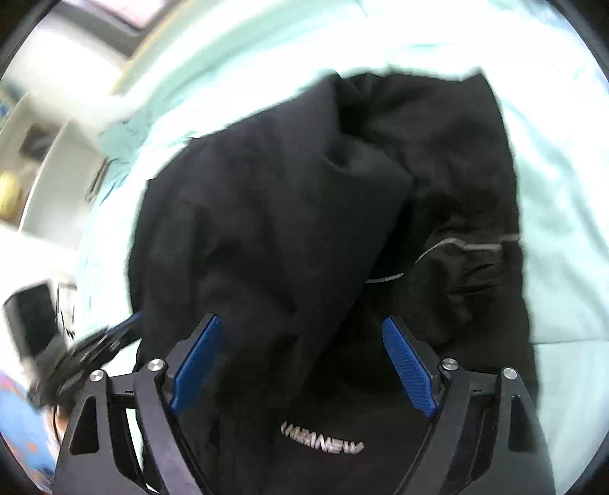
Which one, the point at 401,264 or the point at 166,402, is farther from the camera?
the point at 401,264

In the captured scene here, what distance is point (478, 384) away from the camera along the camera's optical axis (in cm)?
5.6

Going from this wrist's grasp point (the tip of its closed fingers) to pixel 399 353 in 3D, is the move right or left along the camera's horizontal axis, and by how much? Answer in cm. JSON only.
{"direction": "right", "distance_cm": 4.1}

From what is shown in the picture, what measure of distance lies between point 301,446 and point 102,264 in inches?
28.45

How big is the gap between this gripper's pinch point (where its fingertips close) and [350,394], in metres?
0.064

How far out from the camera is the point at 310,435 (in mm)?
120

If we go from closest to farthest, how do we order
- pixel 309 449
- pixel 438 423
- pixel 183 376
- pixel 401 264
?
pixel 438 423
pixel 183 376
pixel 309 449
pixel 401 264

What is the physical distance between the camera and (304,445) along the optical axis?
0.118 metres

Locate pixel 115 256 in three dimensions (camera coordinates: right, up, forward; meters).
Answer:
(-0.492, -0.008, 0.466)

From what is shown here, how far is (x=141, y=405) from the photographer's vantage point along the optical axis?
0.045m

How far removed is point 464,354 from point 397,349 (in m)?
0.078

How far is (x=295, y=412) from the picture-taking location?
0.134m

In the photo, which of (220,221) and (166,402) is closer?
(166,402)

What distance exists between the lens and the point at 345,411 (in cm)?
12.4

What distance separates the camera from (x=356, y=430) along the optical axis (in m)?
0.113

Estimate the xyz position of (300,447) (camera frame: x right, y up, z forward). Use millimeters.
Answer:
(-2, -131, 118)

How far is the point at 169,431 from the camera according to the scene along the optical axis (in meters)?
0.039

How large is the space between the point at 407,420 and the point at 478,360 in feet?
0.205

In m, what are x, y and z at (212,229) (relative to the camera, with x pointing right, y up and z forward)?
(-0.061, 0.016, 0.147)

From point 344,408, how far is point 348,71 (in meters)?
0.424

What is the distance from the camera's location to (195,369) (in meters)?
0.076

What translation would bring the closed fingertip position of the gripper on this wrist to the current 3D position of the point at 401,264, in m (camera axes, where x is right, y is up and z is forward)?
(0.070, 0.028, 0.031)

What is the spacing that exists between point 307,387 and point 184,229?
14.0cm

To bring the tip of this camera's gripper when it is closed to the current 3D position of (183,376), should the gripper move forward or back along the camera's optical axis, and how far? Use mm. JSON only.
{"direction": "back", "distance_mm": 64}

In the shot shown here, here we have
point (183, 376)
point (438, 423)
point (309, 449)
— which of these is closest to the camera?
point (438, 423)
